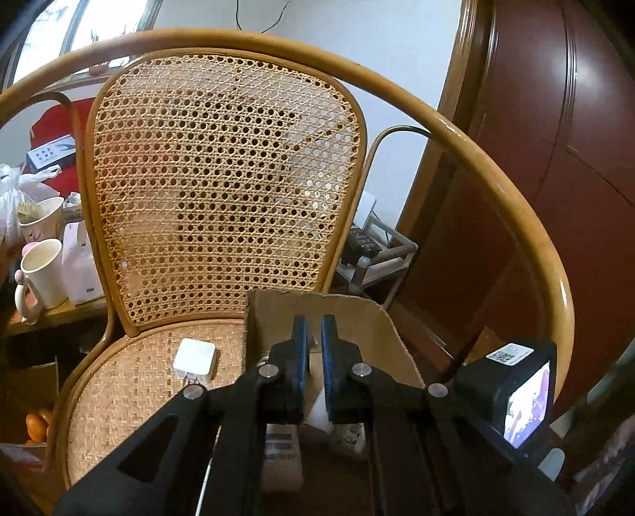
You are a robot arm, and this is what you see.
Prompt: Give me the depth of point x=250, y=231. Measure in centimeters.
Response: Around 32cm.

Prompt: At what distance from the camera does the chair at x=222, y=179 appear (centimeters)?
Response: Around 27cm.

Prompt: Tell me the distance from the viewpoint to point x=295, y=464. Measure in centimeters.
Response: Around 15cm.

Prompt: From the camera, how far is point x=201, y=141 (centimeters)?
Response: Around 24cm.

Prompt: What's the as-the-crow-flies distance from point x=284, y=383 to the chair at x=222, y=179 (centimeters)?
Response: Around 26cm.

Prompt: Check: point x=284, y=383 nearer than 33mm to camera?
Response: No.

